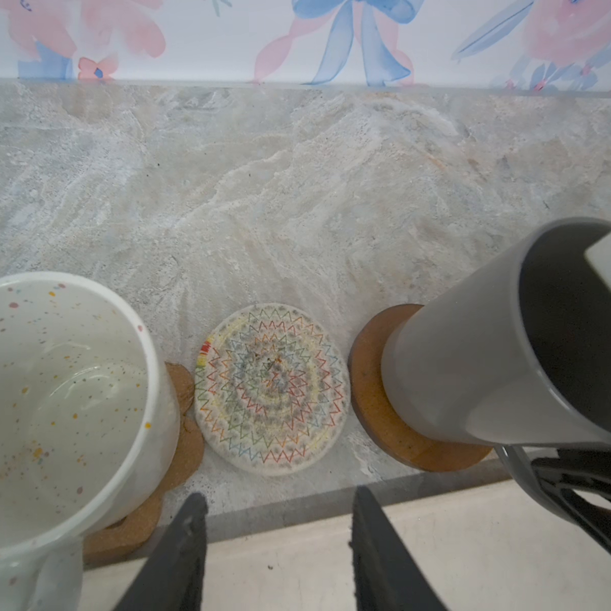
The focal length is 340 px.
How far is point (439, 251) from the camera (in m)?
0.299
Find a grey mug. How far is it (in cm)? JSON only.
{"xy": [506, 369], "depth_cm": 13.3}
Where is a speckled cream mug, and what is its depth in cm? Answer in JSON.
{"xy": [4, 412], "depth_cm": 17.1}
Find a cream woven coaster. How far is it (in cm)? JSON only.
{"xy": [272, 389], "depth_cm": 22.3}
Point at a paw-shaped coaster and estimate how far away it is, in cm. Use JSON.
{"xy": [184, 450], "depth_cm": 20.2}
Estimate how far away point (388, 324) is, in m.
0.249
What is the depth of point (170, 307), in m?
0.245
